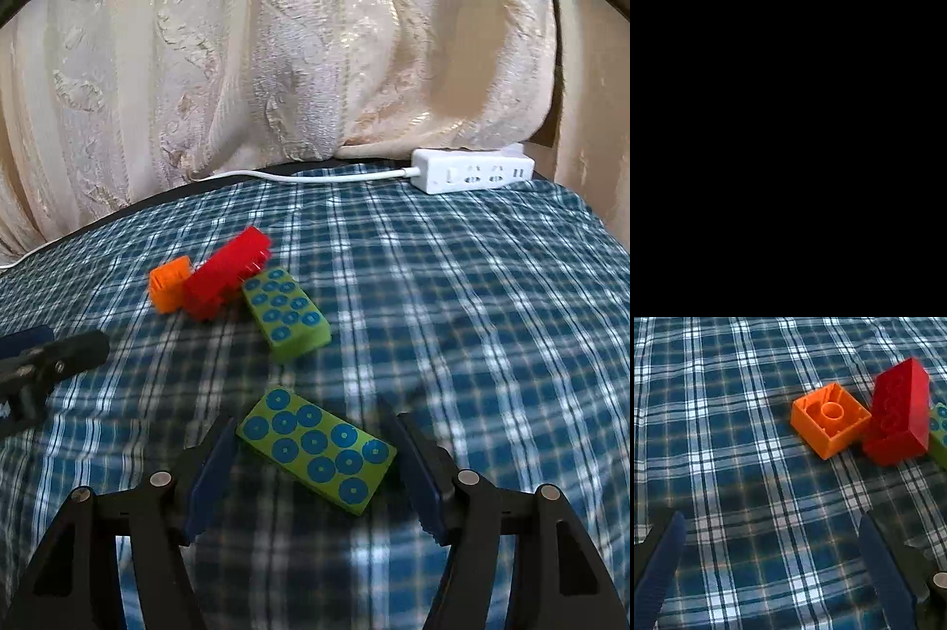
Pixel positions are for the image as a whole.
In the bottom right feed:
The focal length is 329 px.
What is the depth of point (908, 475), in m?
0.176
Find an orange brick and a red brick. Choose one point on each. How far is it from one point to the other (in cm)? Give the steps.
Orange brick: pixel (831, 426), depth: about 17.4 cm
Red brick: pixel (900, 413), depth: about 16.4 cm
Difference in the image plane: about 3.7 cm
Depth difference = 17.4 - 16.4 = 1.0 cm
Straight-line distance = sqrt(difference in the image plane^2 + depth difference^2) = sqrt(3.7^2 + 1.0^2) = 3.8 cm
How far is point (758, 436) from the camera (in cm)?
18.9
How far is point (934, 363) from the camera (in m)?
0.240
